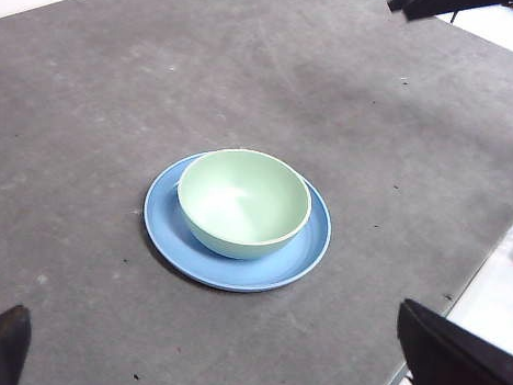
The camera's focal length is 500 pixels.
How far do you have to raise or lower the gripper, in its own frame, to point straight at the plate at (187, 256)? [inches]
Down 6.4 in
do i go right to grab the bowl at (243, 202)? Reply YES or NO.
YES
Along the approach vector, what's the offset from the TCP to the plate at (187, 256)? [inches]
13.7 in
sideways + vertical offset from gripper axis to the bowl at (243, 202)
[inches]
Right 1.2 in, down 5.2 in
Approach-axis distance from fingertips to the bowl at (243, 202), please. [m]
0.421 m
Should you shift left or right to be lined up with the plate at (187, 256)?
Left
